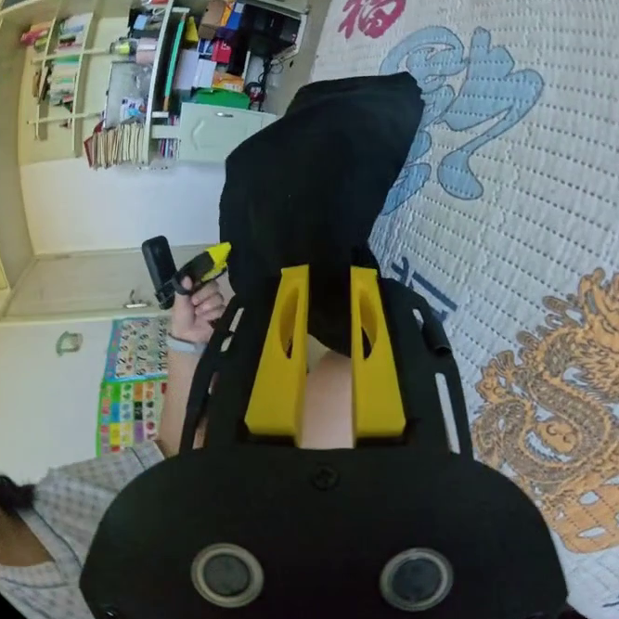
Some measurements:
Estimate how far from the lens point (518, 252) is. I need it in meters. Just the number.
0.12
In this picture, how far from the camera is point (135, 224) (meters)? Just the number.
2.20
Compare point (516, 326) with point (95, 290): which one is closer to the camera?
point (516, 326)
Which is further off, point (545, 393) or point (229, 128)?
point (229, 128)
